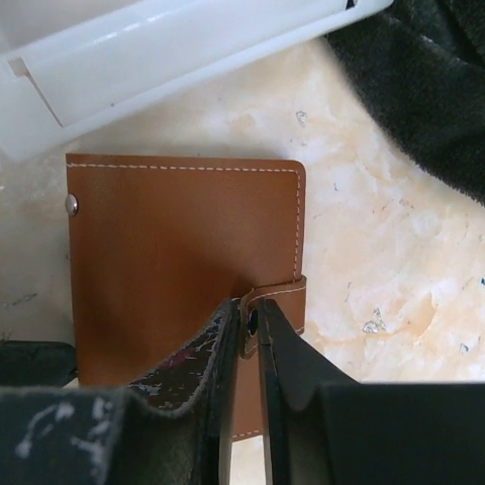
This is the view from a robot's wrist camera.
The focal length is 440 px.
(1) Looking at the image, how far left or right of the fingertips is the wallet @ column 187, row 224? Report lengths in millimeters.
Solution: Looks like 20 mm to the left.
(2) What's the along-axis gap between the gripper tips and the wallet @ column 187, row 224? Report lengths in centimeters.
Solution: Close to 1.8 cm.
